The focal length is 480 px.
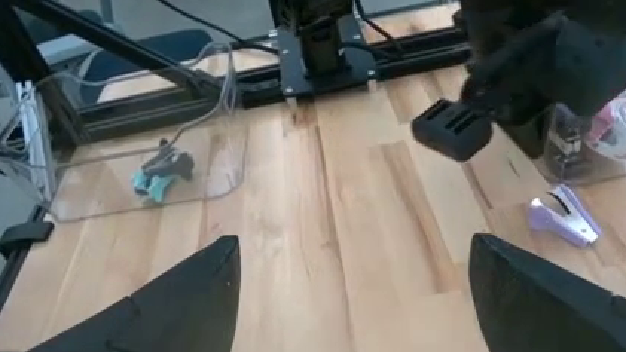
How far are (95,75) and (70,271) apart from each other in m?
0.489

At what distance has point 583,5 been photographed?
0.252m

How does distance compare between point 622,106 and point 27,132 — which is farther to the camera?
point 27,132

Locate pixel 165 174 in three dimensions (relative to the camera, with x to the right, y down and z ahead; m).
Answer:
(-0.163, -0.002, 0.535)

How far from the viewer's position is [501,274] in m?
0.090

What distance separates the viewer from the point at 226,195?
53.4 cm

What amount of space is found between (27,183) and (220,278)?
59.9 cm

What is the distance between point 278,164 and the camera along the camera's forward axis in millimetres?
556

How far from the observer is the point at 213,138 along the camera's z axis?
584mm

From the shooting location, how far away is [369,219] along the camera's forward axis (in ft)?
1.533

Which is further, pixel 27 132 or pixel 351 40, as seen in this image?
pixel 351 40

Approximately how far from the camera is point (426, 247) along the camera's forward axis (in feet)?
1.413

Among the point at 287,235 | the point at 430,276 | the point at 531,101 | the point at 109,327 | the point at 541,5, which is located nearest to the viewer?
the point at 109,327

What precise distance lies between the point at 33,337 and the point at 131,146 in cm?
27.6

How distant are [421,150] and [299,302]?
220 millimetres

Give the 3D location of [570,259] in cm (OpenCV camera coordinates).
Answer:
(21.1, 6.8, 39.3)

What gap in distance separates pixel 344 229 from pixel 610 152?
0.259m

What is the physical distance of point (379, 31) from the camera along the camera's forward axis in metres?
0.683

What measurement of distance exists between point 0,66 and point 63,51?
480 mm

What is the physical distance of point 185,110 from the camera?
0.654 metres

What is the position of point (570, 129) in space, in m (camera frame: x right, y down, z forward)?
(0.238, -0.043, 0.443)

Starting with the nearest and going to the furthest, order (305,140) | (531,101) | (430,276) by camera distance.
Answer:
(531,101)
(430,276)
(305,140)

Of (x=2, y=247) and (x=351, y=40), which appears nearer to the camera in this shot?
(x=2, y=247)
